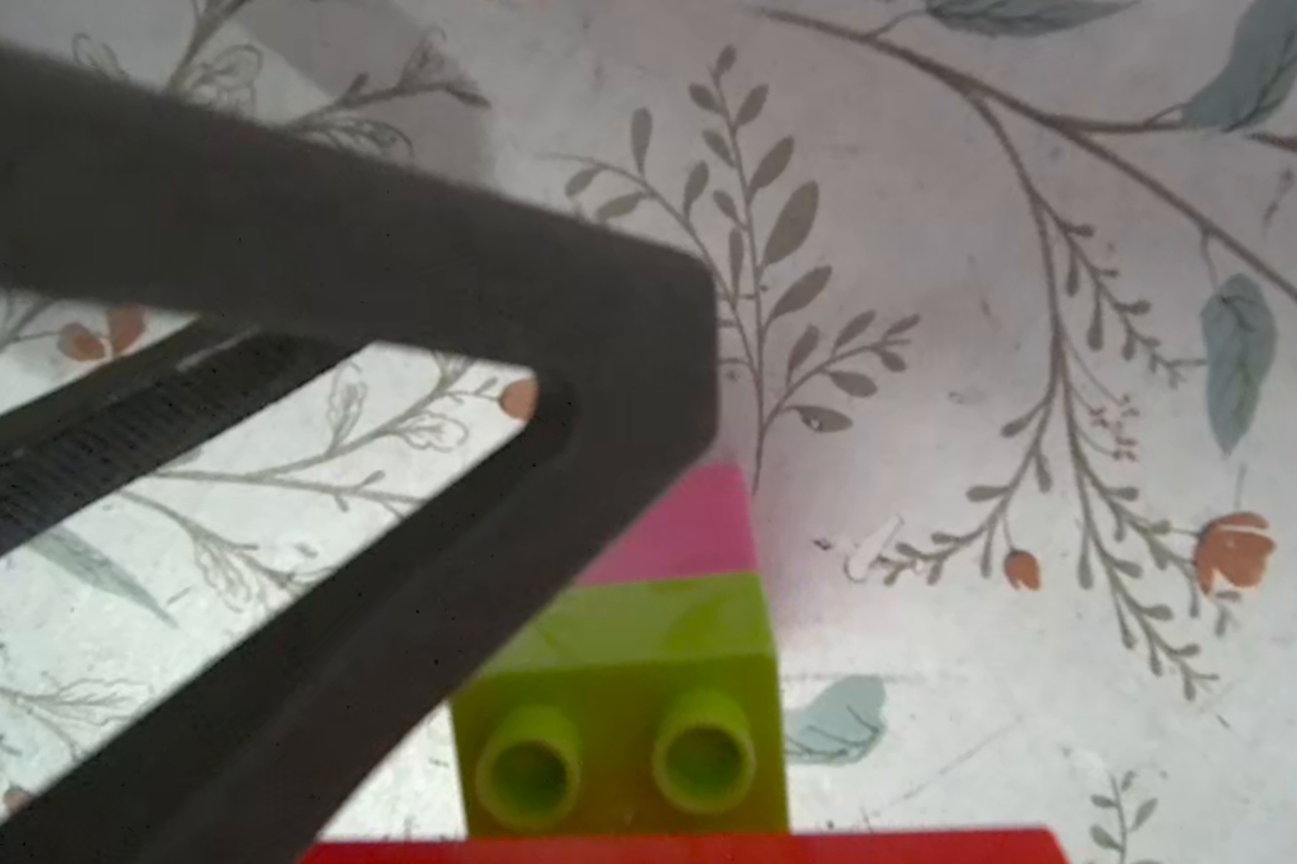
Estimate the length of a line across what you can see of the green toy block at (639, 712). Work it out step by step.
Real span ≈ 3.1 cm
Edge pixels: (455, 728), (779, 701)
Span in pixels = √((779 − 455)² + (728 − 701)²) = 325 px
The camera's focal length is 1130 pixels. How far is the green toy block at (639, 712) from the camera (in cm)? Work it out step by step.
Distance from the camera = focal length × real span ÷ span in pixels = 1130 × 3.1 ÷ 325 = 10.8 cm
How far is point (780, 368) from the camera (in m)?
0.160
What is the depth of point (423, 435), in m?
0.162
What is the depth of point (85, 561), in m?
0.165
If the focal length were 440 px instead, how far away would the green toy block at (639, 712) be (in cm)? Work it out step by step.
Distance from the camera = focal length × real span ÷ span in pixels = 440 × 3.1 ÷ 325 = 4.2 cm
